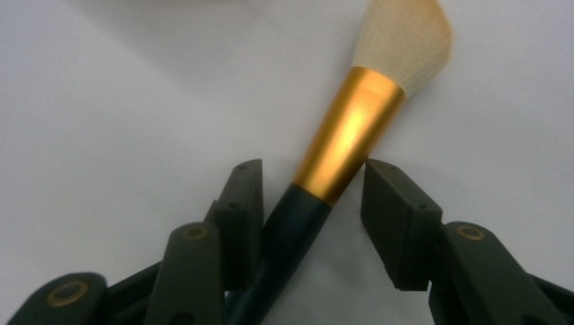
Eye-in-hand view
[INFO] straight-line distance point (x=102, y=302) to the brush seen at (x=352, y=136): 7.3 centimetres
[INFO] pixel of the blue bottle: No blue bottle visible
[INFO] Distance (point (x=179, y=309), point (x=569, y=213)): 14.1 centimetres
